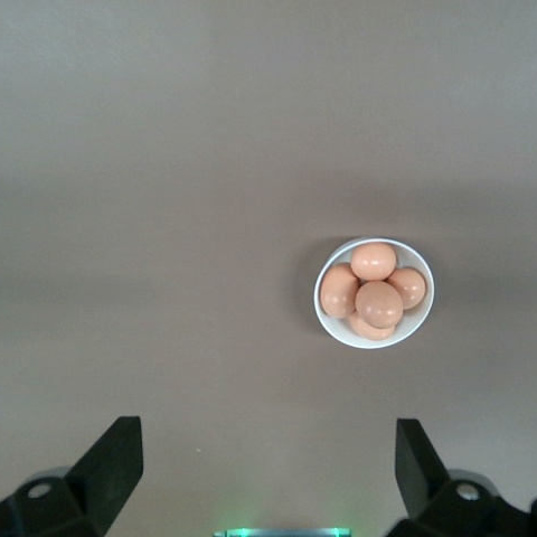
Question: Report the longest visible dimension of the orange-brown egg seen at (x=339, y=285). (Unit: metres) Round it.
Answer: The physical length of the orange-brown egg seen at (x=339, y=285) comes to roughly 0.05 m.

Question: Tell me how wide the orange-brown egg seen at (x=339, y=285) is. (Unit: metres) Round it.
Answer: The estimated width of the orange-brown egg seen at (x=339, y=285) is 0.03 m.

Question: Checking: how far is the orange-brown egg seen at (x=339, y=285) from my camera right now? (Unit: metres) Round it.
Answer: In camera coordinates, the orange-brown egg seen at (x=339, y=285) has a depth of 0.42 m.

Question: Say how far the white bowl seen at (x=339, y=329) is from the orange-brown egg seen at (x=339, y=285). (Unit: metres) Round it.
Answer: The estimated distance from the orange-brown egg seen at (x=339, y=285) to the white bowl seen at (x=339, y=329) is 0.05 m.

